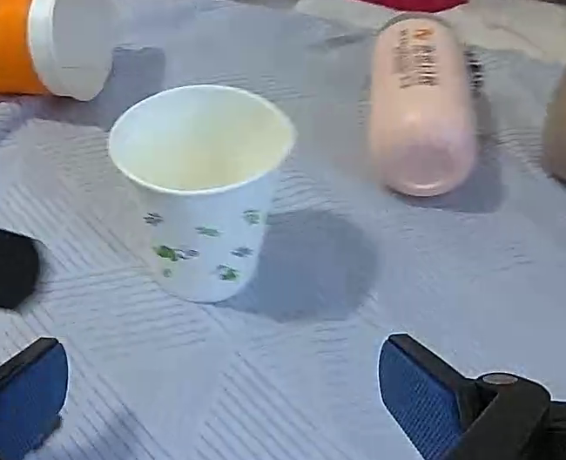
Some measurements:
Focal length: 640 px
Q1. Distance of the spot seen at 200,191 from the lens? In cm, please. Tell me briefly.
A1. It's about 23.7 centimeters away.

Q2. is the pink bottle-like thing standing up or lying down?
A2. lying down

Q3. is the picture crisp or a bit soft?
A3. a bit soft and blurry

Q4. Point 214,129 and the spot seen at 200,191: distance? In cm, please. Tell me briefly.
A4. It's about 4.1 centimeters.

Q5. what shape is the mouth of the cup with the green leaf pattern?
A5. round

